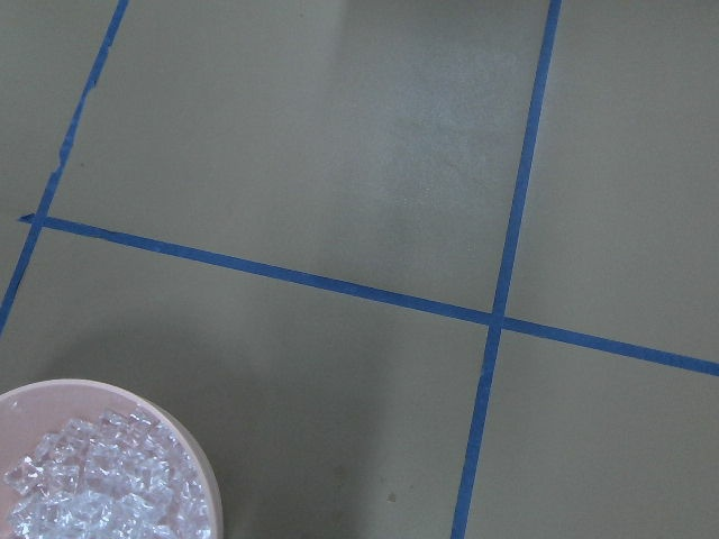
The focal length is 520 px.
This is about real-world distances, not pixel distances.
The spot at (x=16, y=254) and the spot at (x=24, y=416) sit about 163mm from each other.
The vector from the spot at (x=93, y=255) to the spot at (x=389, y=80) has a length of 302mm.
Of the spot at (x=200, y=506) and the spot at (x=25, y=207), the one farther from the camera is the spot at (x=25, y=207).
Between the spot at (x=93, y=255) and the spot at (x=24, y=416), the object deeper in the scene is the spot at (x=93, y=255).
